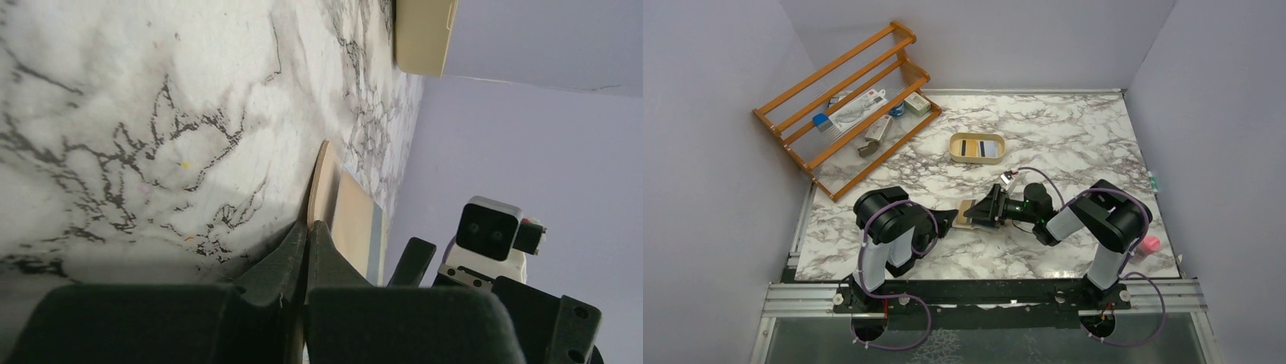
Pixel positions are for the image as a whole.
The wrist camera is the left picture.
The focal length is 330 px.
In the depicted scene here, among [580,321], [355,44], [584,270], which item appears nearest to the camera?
[355,44]

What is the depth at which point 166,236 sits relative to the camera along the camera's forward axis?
0.07 meters

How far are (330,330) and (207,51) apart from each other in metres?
0.06

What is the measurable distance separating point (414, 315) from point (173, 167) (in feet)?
0.19

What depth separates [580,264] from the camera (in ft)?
2.25

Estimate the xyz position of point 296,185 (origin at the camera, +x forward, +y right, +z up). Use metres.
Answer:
(0.138, -0.012, 0.000)

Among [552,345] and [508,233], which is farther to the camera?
[508,233]

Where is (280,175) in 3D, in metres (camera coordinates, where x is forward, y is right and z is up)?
(0.119, -0.016, 0.004)

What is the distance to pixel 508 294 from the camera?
232 mm

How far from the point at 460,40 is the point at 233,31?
0.79m

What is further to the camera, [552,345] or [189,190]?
[552,345]

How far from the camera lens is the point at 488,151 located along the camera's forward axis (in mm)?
796

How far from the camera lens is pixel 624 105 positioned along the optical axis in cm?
74.6

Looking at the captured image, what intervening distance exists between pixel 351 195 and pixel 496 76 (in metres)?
0.82

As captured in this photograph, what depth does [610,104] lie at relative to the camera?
29.73 inches

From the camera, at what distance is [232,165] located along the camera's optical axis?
0.09 metres

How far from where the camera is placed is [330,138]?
6.67 inches

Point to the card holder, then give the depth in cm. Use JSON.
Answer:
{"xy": [356, 223], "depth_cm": 17.7}
